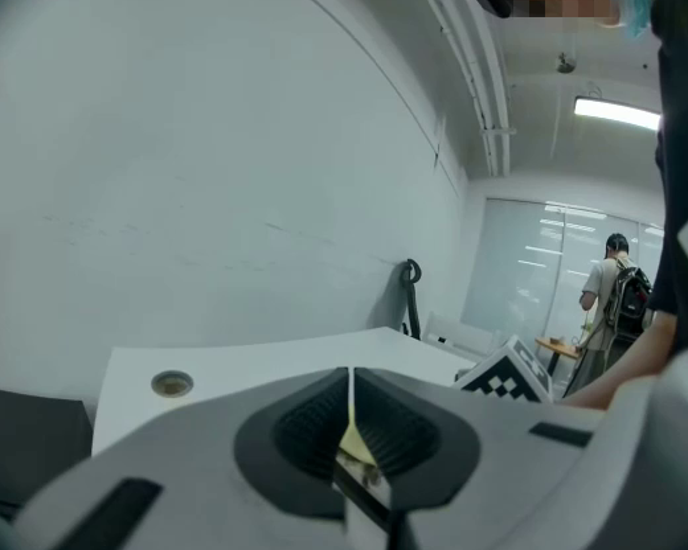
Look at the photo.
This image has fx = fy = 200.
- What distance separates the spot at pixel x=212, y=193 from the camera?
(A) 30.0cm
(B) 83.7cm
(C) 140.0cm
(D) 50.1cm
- D
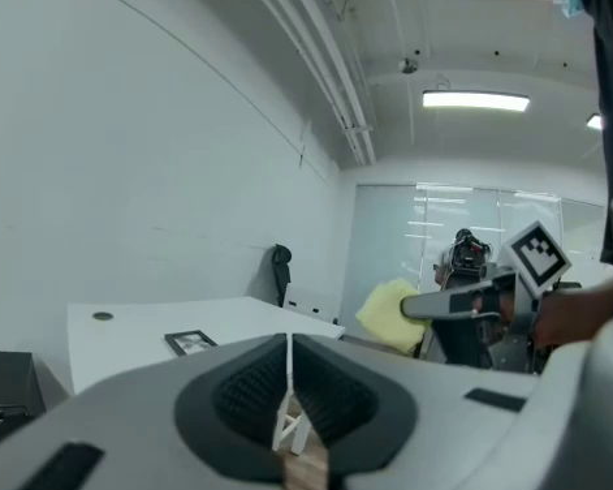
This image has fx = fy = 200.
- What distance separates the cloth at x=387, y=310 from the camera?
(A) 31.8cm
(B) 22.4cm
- B
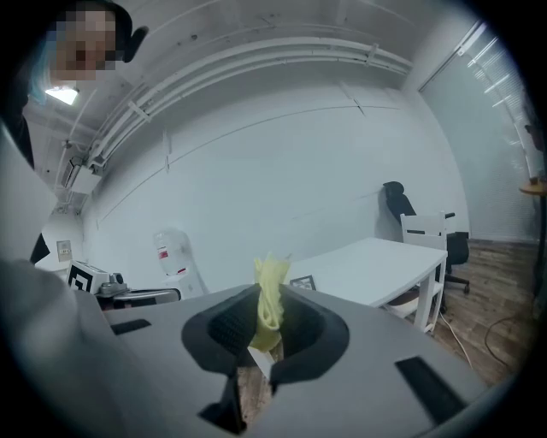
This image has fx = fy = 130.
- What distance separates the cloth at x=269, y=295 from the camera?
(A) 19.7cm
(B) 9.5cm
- B
